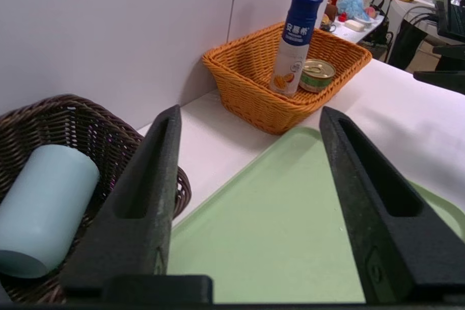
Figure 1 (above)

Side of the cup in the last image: left.
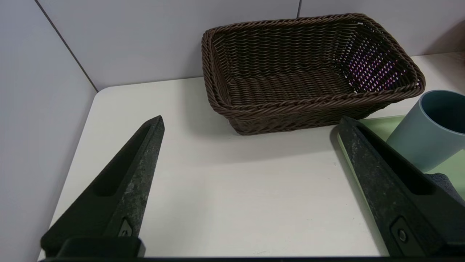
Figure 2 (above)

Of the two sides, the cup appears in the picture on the right.
